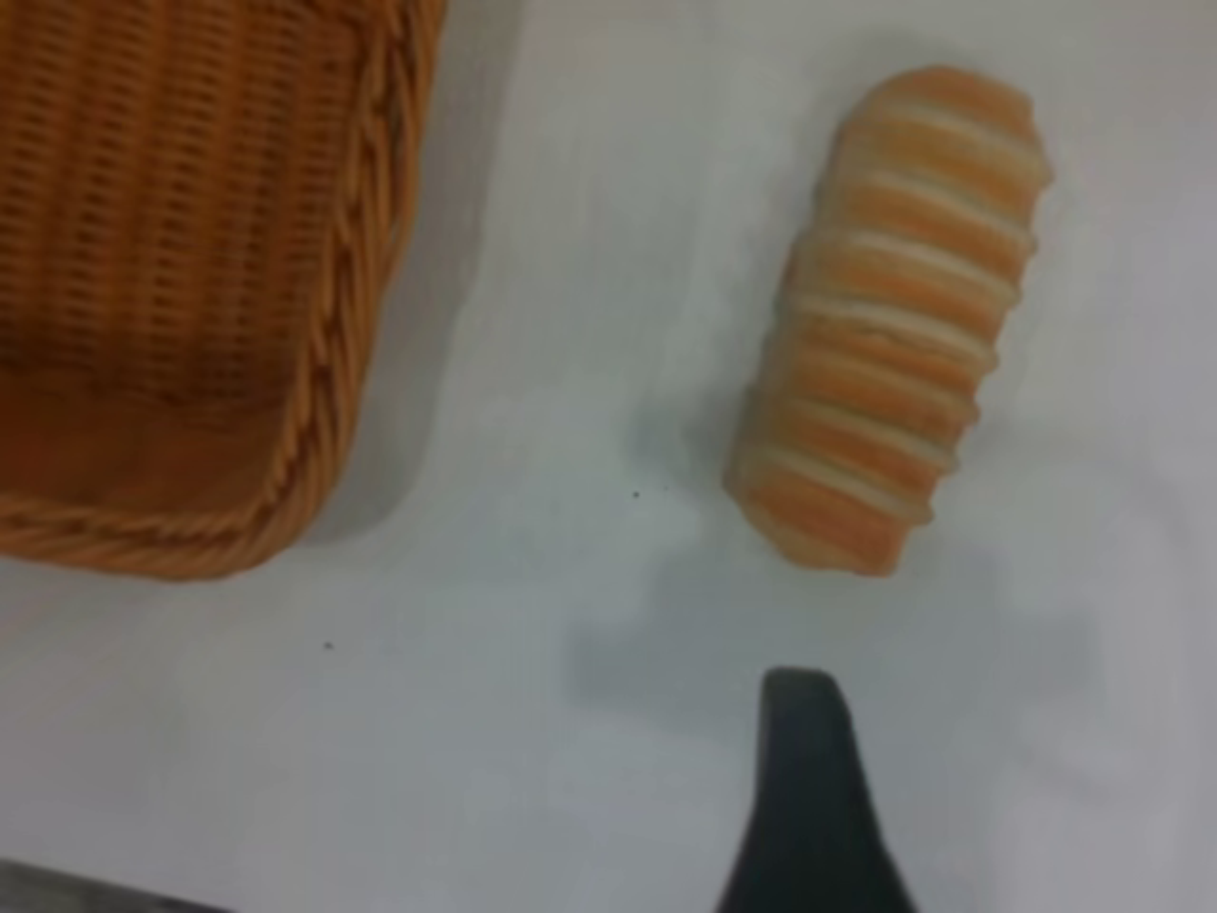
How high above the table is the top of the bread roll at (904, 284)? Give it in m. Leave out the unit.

0.044

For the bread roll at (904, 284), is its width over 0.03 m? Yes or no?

Yes

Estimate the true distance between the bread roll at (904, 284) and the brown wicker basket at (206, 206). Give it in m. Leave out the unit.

0.202

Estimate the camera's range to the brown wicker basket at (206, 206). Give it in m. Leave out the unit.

0.344

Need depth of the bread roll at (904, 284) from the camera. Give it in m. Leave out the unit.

0.310

